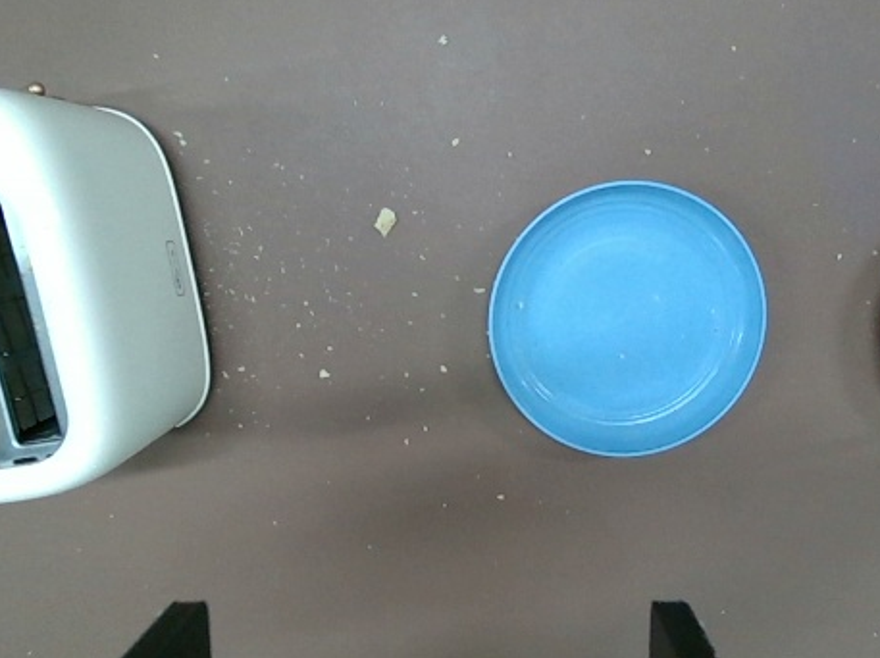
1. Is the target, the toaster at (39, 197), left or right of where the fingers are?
Left for the toaster at (39, 197).
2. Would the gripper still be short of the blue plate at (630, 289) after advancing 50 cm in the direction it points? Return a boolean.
false
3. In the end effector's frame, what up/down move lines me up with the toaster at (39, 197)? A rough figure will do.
Move the gripper 11 cm up.
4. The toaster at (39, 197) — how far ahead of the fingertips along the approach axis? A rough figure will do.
Looks like 22 cm.
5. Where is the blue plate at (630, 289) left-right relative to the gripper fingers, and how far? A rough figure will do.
Approximately 12 cm right.
